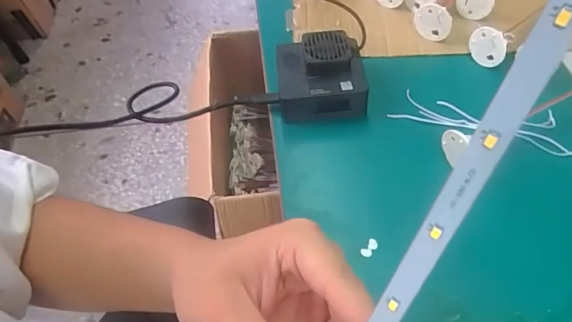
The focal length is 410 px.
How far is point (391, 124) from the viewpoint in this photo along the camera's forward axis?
36.5 centimetres

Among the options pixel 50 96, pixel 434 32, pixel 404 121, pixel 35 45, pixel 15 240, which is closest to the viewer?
pixel 15 240

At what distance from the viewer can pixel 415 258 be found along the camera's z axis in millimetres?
127

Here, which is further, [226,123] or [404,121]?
[226,123]

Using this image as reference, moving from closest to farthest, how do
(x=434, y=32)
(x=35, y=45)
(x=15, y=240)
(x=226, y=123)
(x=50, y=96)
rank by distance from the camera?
(x=15, y=240)
(x=434, y=32)
(x=226, y=123)
(x=50, y=96)
(x=35, y=45)

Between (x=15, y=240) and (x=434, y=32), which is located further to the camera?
(x=434, y=32)

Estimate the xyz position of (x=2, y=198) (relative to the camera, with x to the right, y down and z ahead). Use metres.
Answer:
(-0.196, 0.027, 0.319)

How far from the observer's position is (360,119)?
14.53 inches

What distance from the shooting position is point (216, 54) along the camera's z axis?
125.6 centimetres

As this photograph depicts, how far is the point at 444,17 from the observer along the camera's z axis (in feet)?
1.31

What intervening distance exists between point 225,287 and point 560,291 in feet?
0.75

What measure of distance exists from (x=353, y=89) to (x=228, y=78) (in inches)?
39.88

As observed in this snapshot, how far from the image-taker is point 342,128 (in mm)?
371

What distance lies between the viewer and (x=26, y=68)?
1741 millimetres

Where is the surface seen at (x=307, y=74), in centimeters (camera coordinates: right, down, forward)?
(2.1, -7.5, 36.2)

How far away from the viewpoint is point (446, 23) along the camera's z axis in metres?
0.40

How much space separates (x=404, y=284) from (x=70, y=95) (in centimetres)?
170.7

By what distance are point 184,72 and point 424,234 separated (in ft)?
5.29

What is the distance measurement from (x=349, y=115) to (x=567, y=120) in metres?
0.20

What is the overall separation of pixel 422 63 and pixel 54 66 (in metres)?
1.69

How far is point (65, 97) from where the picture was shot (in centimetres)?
158.7

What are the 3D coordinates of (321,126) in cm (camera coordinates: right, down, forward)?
(3.4, -3.1, 37.2)
